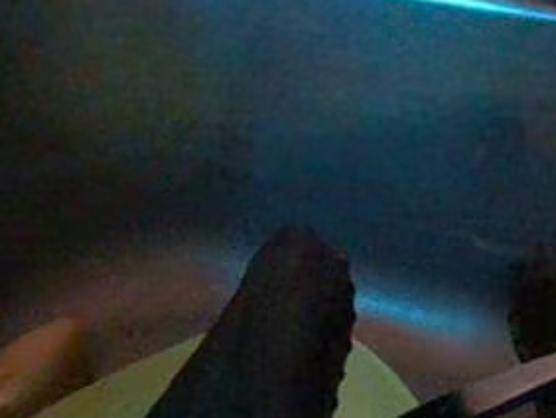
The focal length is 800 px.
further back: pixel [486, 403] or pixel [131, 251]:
pixel [131, 251]
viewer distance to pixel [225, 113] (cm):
36.2
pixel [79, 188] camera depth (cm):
37.0
